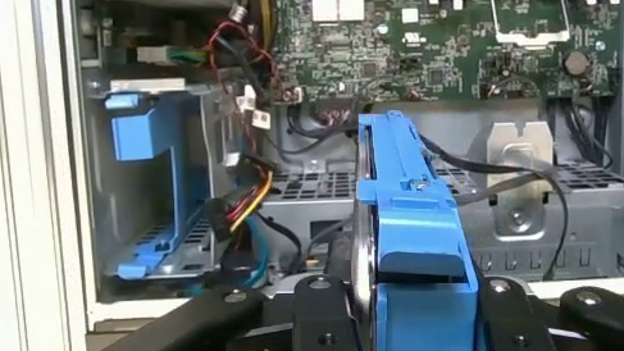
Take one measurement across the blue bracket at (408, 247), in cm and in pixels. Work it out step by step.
Actual size ≈ 1.9 cm
Opposite edges: (377, 251), (465, 242)
Apparent size = √((465 − 377)² + (251 − 242)²) = 88 px
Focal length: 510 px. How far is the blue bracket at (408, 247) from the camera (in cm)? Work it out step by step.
Depth = focal length × actual size ÷ apparent size = 510 × 1.9 ÷ 88 = 11.0 cm
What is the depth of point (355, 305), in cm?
11.3
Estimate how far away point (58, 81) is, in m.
0.283
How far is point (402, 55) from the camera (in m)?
0.435
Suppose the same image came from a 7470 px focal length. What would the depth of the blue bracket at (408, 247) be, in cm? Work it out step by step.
Depth = focal length × actual size ÷ apparent size = 7470 × 1.9 ÷ 88 = 161.3 cm
